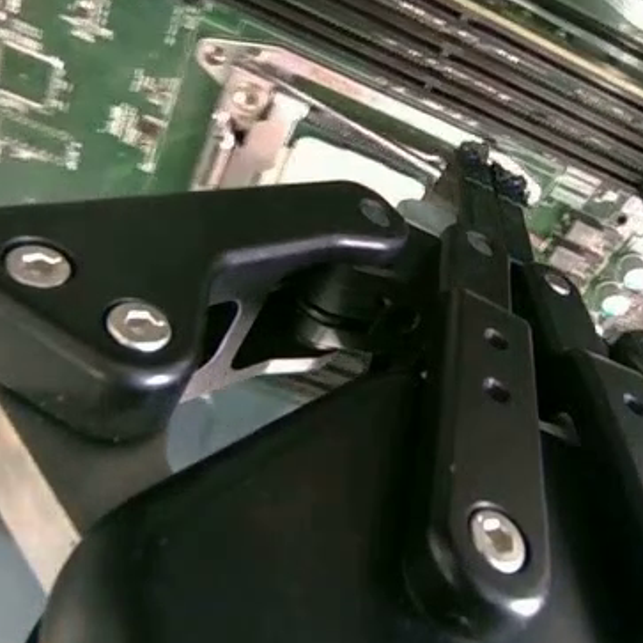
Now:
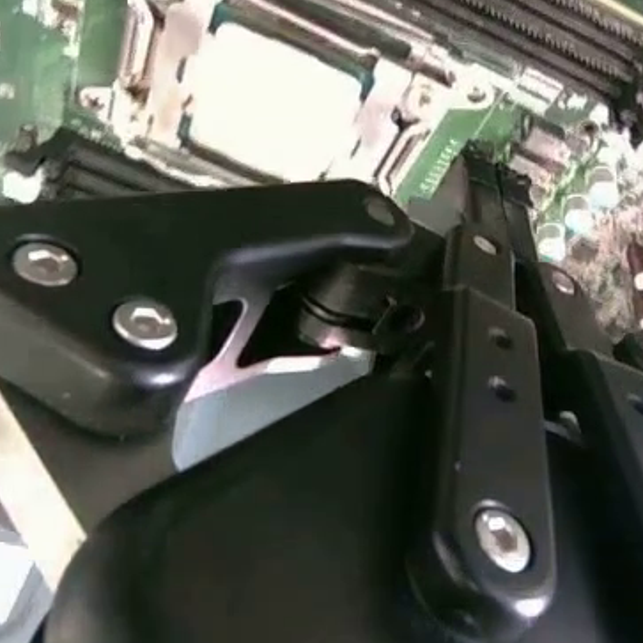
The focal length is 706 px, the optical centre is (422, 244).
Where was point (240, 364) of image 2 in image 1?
on the gripper
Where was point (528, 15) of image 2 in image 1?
[572, 120]
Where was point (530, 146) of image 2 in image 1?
[571, 237]
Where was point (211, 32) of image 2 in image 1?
[288, 146]
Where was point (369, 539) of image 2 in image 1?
on the gripper
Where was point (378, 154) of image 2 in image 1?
hidden
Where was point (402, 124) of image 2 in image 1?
hidden
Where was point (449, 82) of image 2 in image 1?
hidden
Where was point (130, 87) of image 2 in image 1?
hidden
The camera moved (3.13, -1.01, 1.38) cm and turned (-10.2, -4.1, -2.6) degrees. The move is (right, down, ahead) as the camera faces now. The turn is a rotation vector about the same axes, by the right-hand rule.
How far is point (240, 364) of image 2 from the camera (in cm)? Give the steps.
In image 1: it moves with the camera, so can't triangulate
Depth ≈ 10.0 cm
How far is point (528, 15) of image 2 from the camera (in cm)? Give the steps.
In image 1: (572, 120)
Lens distortion: small
Without the rotation = (572, 120) rotated by (10.2, 4.1, 2.6) degrees = (643, -10)
Disparity in x = 643 - 528 = 115 px
Pixels from centre = 643 - 422 = 221 px
Depth = (focal length · move right - pixels from centre · move ahead) / disparity = (706 · 3.13 - 221 · 1.38) / 115 = (2209.78 - 304.98) / 115 = 1904.8 / 115 = 16.6 cm
